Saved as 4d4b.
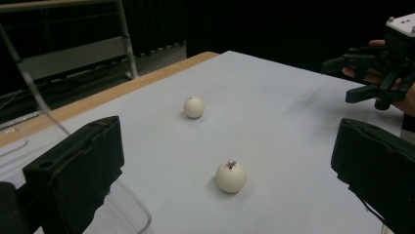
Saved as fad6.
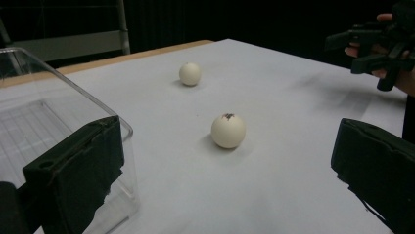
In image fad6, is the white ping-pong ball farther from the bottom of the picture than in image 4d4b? Yes.
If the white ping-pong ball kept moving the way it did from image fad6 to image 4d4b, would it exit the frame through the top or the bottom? The bottom.
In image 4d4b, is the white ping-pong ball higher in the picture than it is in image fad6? No.
